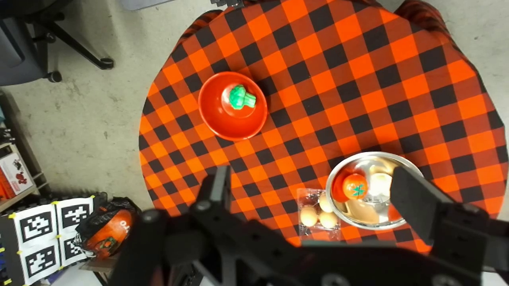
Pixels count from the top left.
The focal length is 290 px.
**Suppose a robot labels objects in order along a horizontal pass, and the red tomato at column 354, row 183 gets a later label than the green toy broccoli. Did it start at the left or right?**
left

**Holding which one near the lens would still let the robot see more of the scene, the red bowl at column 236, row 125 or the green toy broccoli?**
the green toy broccoli

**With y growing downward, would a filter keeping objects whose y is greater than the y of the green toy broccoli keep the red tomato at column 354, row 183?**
yes

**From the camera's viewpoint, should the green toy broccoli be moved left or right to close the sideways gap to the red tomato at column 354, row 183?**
right

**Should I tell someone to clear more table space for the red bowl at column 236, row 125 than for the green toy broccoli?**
yes

